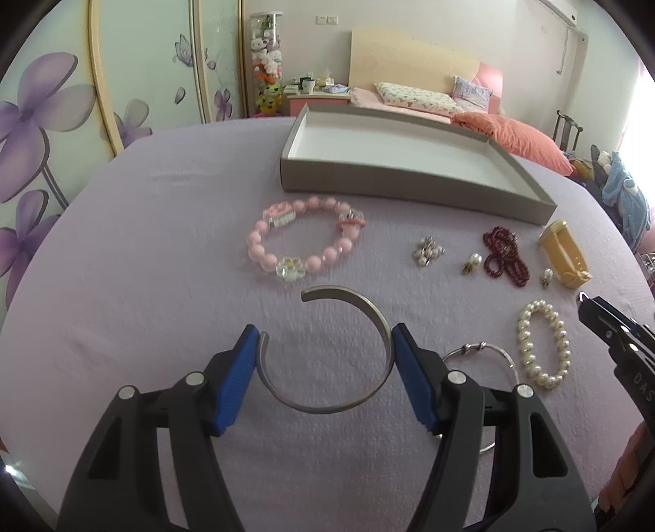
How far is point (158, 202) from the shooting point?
21.8 cm

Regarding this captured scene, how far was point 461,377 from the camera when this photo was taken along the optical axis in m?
0.068

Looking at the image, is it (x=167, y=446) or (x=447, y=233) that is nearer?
(x=167, y=446)

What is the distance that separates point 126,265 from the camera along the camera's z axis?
16.5cm

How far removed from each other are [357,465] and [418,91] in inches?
87.22

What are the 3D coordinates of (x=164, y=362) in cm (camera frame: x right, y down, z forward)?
(-9.8, 5.8, 12.1)

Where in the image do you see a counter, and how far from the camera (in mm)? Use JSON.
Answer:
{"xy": [123, 286], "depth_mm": 152}

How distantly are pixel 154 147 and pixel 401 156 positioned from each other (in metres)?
0.397

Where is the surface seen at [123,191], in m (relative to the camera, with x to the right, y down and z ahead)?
(-0.267, -0.099, 0.238)

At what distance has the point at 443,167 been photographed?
0.284 m

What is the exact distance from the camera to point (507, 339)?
140 millimetres

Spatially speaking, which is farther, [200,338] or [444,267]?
[444,267]

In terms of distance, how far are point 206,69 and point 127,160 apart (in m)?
1.202

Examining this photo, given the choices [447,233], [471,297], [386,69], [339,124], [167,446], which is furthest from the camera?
[386,69]

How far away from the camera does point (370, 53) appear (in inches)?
57.54

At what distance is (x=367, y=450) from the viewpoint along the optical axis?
100 millimetres

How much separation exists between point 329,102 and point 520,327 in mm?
1935

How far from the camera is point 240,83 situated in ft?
5.187
